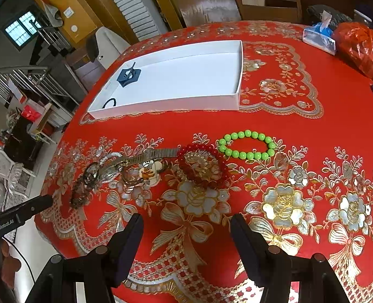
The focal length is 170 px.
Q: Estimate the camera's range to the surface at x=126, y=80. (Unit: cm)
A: 38.5cm
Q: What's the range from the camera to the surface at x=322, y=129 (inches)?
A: 7.1in
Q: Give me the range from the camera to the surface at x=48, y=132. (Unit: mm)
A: 2362mm
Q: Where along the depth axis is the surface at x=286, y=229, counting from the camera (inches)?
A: 5.5in
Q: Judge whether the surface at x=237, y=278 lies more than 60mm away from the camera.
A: yes
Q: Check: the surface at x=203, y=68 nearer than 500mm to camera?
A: yes
